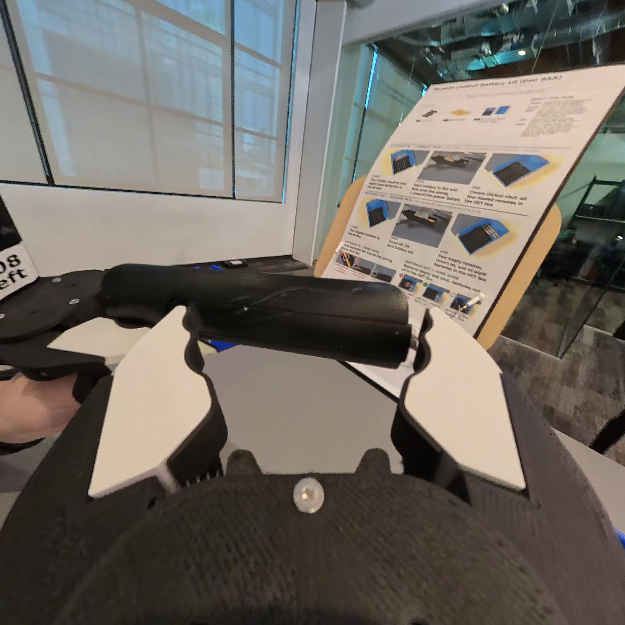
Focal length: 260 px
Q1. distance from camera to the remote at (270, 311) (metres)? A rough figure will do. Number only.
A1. 0.13

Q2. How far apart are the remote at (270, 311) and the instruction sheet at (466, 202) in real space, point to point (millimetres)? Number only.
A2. 383

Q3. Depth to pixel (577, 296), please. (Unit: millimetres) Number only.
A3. 4032

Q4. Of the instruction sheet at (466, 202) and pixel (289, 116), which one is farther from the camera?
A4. pixel (289, 116)

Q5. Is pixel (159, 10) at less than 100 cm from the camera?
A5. no

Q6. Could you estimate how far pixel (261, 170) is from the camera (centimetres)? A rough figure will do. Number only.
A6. 316

